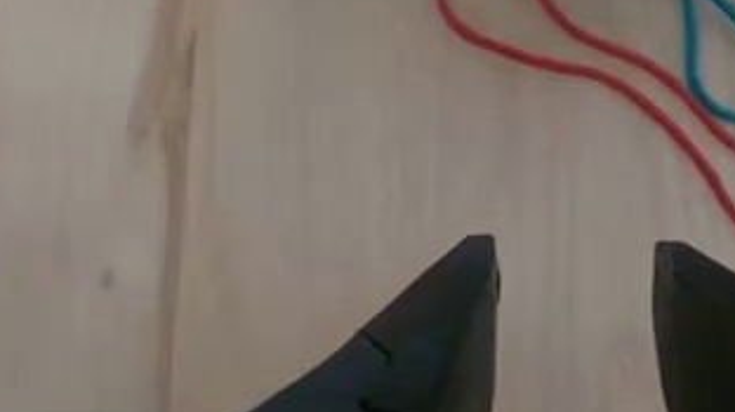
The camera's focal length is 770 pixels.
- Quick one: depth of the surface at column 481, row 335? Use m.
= 0.085
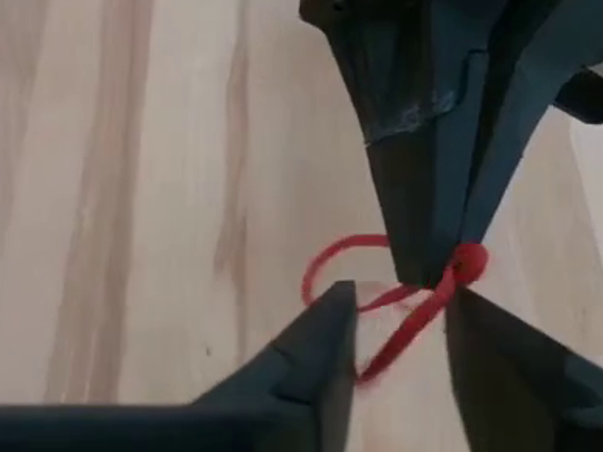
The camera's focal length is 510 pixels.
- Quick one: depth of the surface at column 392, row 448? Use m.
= 0.206
